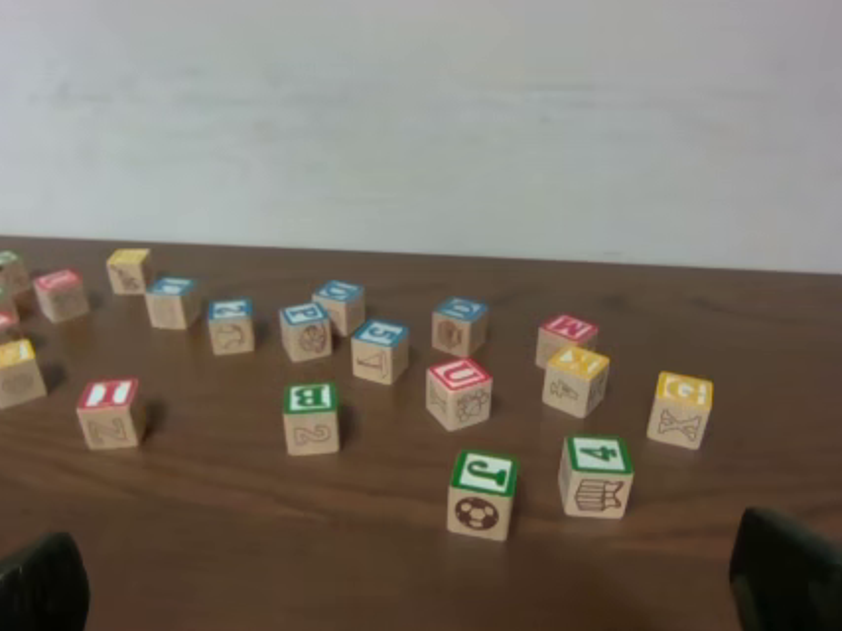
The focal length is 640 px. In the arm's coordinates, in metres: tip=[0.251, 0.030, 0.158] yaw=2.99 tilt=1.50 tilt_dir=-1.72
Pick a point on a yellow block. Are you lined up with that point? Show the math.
Yellow block: pixel (685, 389)
Spot straight below the gripper: below the picture
Offset right in the picture ≈ 0.169 m
Offset up in the picture ≈ 0.248 m
Picture right, in the arm's axes = (cos(yaw), sin(yaw)) = (cos(2.99), sin(2.99)) = (-0.989, 0.151)
Picture up, in the arm's axes = (-sin(yaw), cos(yaw)) = (-0.151, -0.989)
Move = offset right * picture right + offset up * picture up = 0.169 * (-0.989, 0.151) + 0.248 * (-0.151, -0.989) = (-0.205, -0.220) m
Goal = tip + move = (0.251, 0.030) + (-0.205, -0.220) = (0.046, -0.190) m
Length of the move = sqrt((-0.205)^2 + (-0.220)^2) = 0.301 m
Lined up (within 0.02 m)? 0.301 >= 0.02, so no
